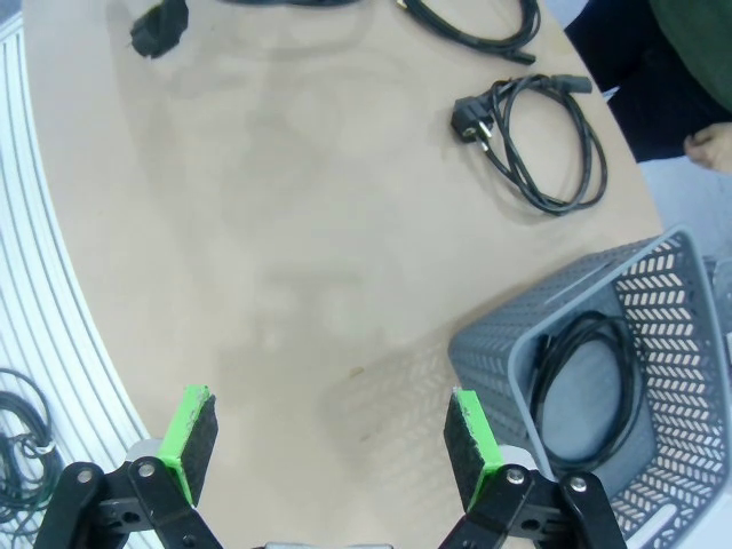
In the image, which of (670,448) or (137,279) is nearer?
(137,279)

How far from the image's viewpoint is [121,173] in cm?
31.7

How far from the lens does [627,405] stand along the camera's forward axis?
15.06 inches

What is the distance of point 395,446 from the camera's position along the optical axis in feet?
1.15

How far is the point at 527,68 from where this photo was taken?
395mm

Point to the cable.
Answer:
(548, 134)

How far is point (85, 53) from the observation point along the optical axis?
0.31 m

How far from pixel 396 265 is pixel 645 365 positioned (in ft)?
1.01

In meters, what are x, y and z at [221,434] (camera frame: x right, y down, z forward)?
(-0.123, 0.127, 0.323)

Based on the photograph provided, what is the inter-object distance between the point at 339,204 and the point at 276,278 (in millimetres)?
83

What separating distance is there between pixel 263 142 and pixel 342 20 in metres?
0.16

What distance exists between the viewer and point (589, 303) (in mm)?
387

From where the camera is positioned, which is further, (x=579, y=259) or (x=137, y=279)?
(x=579, y=259)

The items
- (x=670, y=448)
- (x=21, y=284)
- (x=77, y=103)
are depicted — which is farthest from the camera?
(x=21, y=284)

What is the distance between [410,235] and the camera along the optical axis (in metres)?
0.36

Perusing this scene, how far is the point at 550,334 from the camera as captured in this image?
376mm

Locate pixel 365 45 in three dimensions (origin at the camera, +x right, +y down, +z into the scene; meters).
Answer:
(-0.001, -0.234, 0.362)

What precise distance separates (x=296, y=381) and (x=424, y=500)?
0.546 ft
